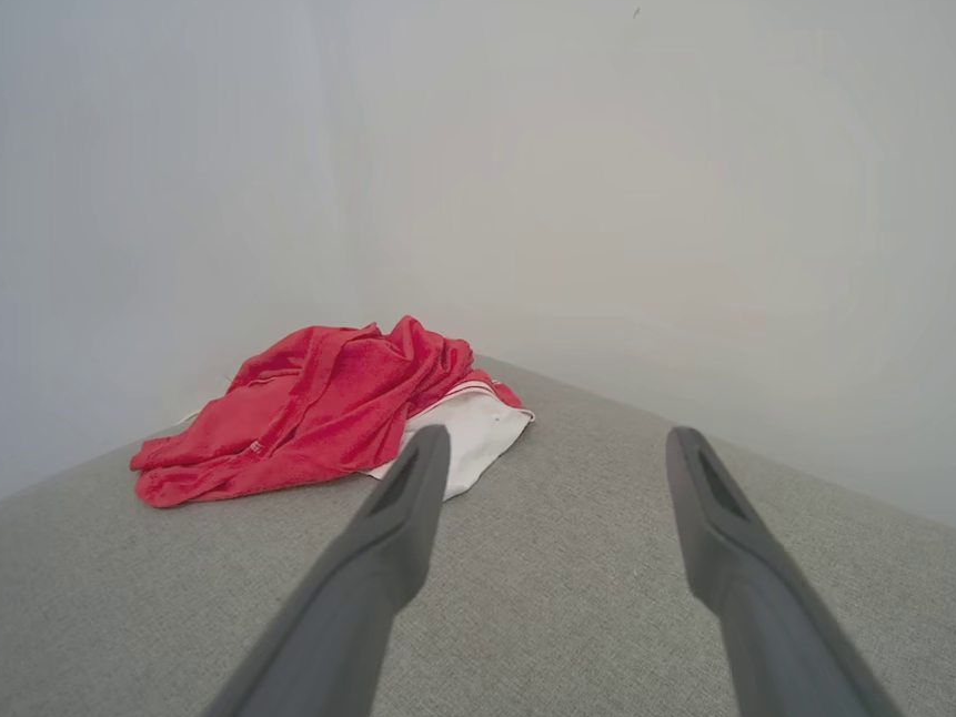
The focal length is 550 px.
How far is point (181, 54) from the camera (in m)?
0.732
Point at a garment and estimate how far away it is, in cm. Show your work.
Location: (303, 426)
Opposite edges: (140, 448), (472, 365)
Size in pixels = √((472 − 140)² + (448 − 365)²) = 342 px
Actual size ≈ 26.6 cm
Distance = focal length × actual size ÷ size in pixels = 550 × 26.6 ÷ 342 = 42.8 cm
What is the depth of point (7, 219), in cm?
63.8
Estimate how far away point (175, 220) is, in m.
0.784
